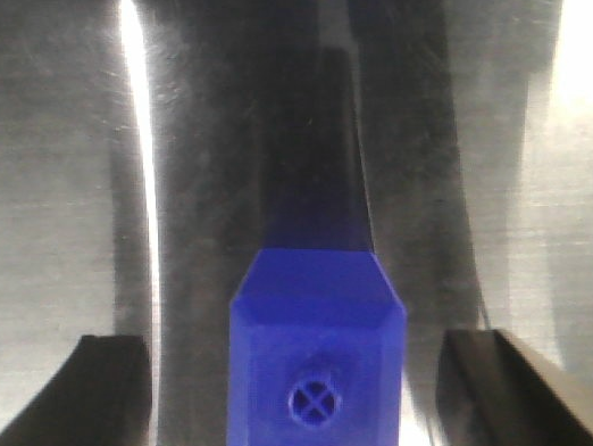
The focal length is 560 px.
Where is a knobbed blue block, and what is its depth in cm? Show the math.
Position in the image: (318, 315)
Edge pixels: (229, 355), (402, 360)
Span in the image = sqrt((402 - 229)^2 + (360 - 355)^2) = 173 px
Physical span: about 4.3 cm
Depth = focal length * physical span / span in the image = 560 * 4.3 / 173 = 13.9 cm
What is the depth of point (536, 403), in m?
0.088
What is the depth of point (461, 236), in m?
0.214
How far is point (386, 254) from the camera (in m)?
0.216
